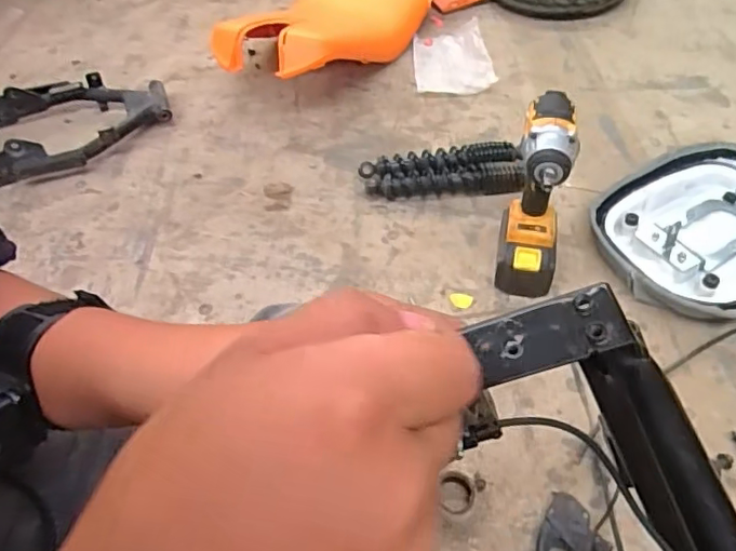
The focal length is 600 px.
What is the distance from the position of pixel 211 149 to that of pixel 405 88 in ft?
1.327

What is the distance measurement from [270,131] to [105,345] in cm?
86.7

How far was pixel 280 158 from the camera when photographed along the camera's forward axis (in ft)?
3.499

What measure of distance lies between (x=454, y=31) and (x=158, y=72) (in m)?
0.651

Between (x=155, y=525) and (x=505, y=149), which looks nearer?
(x=155, y=525)

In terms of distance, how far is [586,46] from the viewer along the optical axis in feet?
4.209

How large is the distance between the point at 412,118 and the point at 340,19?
0.420 metres

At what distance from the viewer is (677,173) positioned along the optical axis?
96.5 cm

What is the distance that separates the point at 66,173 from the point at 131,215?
0.161 meters

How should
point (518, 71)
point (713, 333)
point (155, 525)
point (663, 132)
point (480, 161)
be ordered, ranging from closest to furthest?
point (155, 525) → point (713, 333) → point (480, 161) → point (663, 132) → point (518, 71)

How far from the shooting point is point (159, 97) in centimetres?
112.4

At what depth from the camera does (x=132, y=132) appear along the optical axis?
1.107 meters

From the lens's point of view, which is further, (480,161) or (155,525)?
(480,161)

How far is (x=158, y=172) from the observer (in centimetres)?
106.0

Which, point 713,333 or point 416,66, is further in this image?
point 416,66

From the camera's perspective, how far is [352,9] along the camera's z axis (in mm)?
1397

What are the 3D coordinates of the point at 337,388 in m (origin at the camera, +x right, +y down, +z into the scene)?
(-0.007, 0.027, 0.147)

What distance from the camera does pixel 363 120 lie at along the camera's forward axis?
1.135 meters

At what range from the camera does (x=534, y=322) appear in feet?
0.909

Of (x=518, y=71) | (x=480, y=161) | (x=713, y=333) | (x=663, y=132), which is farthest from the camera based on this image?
(x=518, y=71)

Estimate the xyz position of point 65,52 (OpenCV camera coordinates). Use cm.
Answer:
(-65.3, -48.5, 130.7)

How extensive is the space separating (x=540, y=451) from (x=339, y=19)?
1097 millimetres

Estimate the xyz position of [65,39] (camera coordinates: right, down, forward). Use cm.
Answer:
(-67.2, -52.8, 134.3)
